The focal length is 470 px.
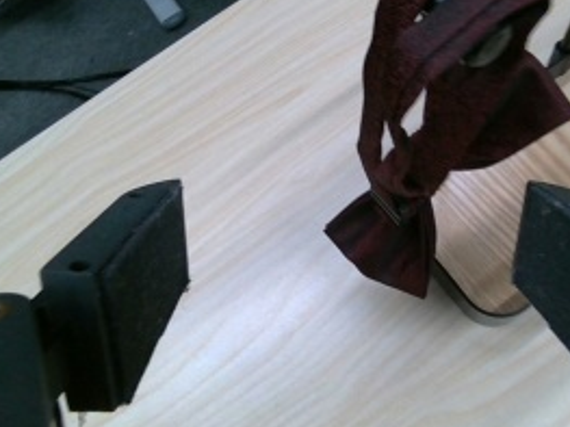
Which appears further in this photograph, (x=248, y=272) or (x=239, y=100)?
(x=239, y=100)

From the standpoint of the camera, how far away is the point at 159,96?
0.375 m

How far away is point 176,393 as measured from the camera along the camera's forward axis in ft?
0.909

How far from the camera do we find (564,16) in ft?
1.011

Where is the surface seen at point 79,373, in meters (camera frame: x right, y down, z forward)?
(-0.032, 0.025, 0.076)

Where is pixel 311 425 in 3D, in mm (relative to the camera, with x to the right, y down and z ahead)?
(14, 113, 251)

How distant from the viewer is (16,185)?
37.6 cm

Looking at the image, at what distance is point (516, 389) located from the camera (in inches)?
9.09

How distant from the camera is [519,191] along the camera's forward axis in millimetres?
260

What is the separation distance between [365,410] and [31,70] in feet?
4.843

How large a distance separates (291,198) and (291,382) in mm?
113

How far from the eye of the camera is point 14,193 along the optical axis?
1.224 ft

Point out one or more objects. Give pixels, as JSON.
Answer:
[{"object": "dark red bow tie", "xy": [443, 122]}]

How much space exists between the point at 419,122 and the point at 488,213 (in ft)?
0.264

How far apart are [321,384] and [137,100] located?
0.845 ft

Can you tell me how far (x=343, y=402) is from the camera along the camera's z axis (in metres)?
0.251

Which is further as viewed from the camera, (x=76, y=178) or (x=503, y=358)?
(x=76, y=178)

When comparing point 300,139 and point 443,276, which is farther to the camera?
point 300,139
